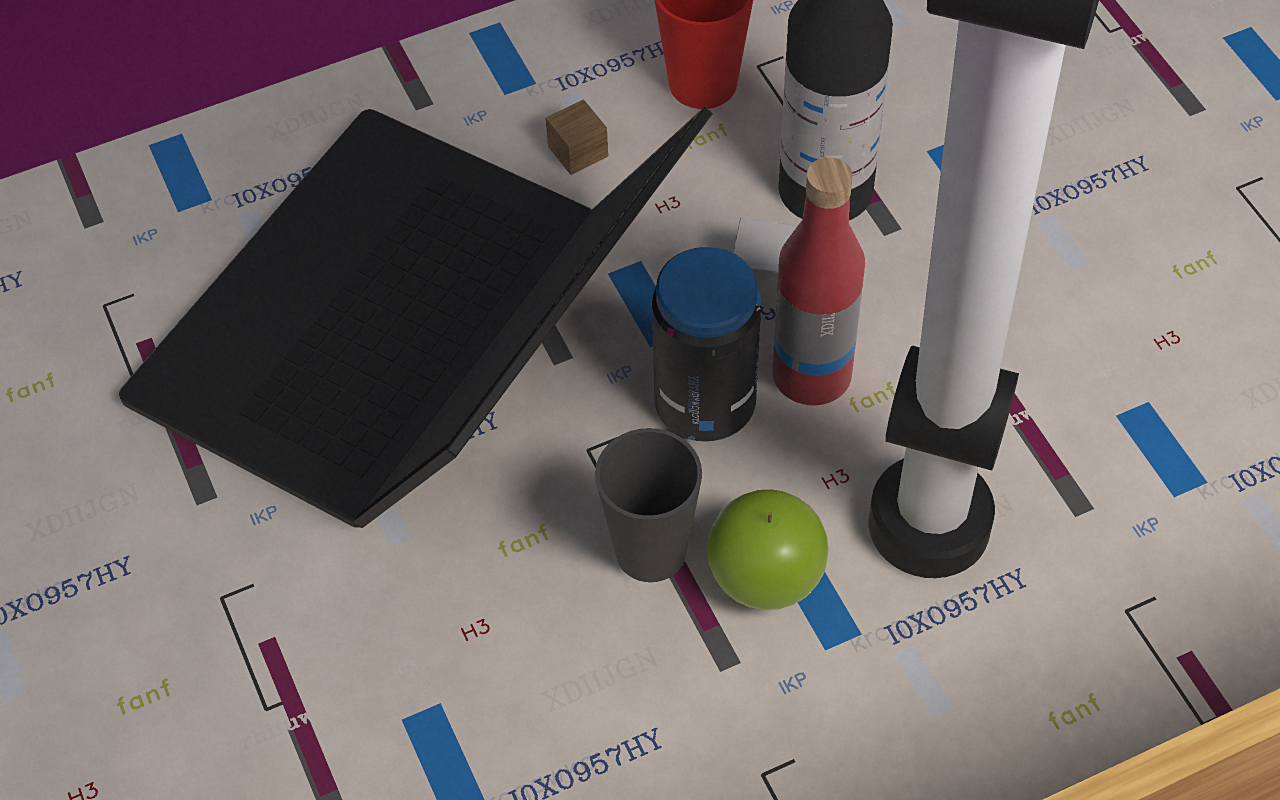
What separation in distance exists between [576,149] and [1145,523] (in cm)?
52.9

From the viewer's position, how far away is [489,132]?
1.696 m

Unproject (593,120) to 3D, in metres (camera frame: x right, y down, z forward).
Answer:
(-0.037, -0.223, 1.654)

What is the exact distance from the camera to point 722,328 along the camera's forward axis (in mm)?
1408

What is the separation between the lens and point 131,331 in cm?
159.1

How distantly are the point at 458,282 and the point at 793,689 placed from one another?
0.420m

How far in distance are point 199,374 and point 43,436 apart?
123 millimetres

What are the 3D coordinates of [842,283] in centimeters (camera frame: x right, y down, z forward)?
(13.9, -8.0, 142.4)

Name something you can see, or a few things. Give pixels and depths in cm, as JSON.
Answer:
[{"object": "jar", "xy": [706, 343], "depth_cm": 141.8}, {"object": "laptop", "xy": [381, 314], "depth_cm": 158.0}]

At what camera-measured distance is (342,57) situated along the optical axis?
277.1 centimetres

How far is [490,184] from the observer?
1.650m

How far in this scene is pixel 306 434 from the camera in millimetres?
1522

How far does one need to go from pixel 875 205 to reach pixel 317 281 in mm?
443

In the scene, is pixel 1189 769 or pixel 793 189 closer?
pixel 1189 769

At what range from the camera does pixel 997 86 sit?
97.4 cm

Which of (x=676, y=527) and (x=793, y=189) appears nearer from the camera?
(x=676, y=527)

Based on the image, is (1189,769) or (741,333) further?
(741,333)

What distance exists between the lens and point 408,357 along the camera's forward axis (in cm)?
155.7
